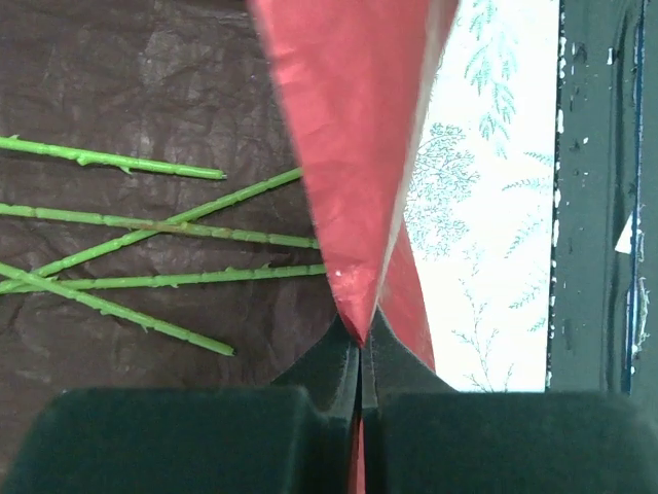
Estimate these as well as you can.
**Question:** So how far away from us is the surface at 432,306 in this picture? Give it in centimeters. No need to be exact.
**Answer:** 25

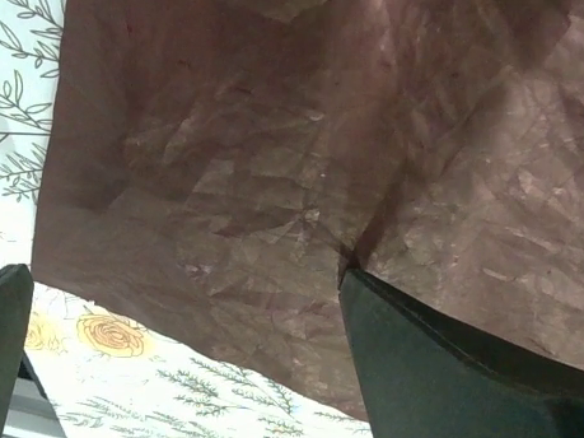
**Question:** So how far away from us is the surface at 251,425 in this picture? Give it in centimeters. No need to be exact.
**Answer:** 22

